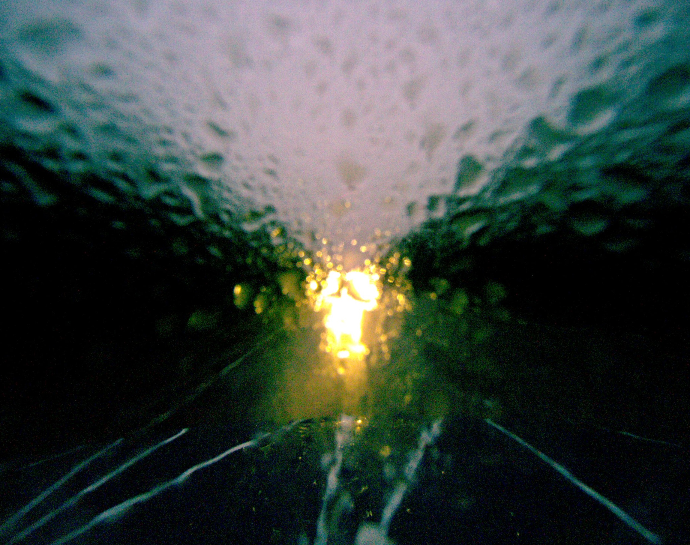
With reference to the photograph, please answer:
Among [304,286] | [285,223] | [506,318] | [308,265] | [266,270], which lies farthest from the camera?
[285,223]

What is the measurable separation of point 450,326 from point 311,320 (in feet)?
16.9

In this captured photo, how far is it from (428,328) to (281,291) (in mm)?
22925

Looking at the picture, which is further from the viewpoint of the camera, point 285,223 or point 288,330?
point 285,223

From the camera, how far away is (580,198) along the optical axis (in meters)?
15.4

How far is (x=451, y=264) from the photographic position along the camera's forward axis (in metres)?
28.0

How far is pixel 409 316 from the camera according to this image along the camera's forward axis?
1091 cm

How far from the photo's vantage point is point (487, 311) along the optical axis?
1144 centimetres

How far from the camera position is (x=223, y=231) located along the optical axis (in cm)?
2558

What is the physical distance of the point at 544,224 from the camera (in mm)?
15133

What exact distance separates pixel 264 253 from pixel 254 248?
2418 millimetres

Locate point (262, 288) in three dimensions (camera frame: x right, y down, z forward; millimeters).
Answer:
(-7425, 1448, 24523)

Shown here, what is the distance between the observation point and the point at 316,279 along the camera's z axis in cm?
5737

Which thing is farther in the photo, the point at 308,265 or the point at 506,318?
the point at 308,265

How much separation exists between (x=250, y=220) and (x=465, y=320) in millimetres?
50518

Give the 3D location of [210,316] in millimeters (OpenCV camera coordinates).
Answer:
(-6974, 2271, 14162)

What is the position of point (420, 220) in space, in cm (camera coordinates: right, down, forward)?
(1064, -729, 3862)

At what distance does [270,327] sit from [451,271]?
23.2 m

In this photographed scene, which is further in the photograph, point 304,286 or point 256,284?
point 304,286

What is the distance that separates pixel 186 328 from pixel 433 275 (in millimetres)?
30184

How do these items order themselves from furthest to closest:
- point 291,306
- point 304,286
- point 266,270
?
point 304,286, point 266,270, point 291,306

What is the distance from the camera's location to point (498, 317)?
10.2m

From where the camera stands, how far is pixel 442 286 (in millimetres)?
27626
